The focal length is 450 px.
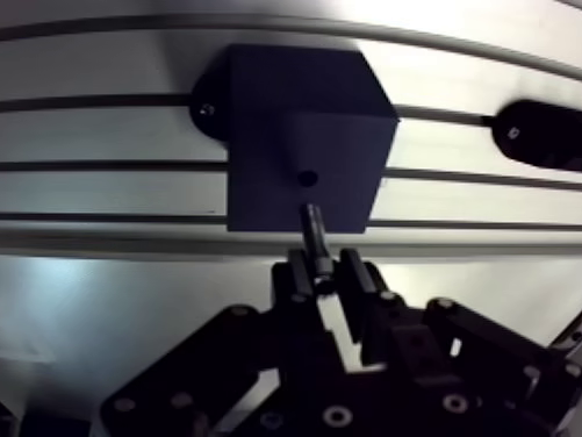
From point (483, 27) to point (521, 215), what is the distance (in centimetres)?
18.3

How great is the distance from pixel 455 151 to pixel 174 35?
199mm

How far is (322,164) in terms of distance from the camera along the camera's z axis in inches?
8.05

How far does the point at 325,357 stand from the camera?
10.3cm

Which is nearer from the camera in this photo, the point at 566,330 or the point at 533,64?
the point at 533,64

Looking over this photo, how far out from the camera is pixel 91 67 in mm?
224

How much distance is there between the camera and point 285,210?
0.223 m

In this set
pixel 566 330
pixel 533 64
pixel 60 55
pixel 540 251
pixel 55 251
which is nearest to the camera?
pixel 60 55

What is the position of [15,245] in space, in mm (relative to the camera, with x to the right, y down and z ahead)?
(-222, 22, 311)

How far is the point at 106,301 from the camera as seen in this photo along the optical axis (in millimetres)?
366

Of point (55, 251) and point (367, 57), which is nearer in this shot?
point (367, 57)

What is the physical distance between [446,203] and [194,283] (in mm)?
210

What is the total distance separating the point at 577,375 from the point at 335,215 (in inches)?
5.88

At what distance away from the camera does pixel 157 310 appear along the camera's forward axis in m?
0.381

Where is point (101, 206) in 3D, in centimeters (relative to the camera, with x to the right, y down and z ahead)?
(-13.5, -0.9, 30.0)

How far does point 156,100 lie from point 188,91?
0.074ft

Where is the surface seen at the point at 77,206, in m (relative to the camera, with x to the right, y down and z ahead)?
(-0.155, -0.009, 0.298)

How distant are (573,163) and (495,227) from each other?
11.1cm

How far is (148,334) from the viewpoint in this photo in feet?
1.338

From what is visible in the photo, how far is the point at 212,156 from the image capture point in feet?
0.922

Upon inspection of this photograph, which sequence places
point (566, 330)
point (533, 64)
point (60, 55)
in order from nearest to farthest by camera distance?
point (60, 55) < point (533, 64) < point (566, 330)

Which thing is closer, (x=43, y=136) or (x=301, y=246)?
(x=43, y=136)

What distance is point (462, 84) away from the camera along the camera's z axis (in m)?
0.256
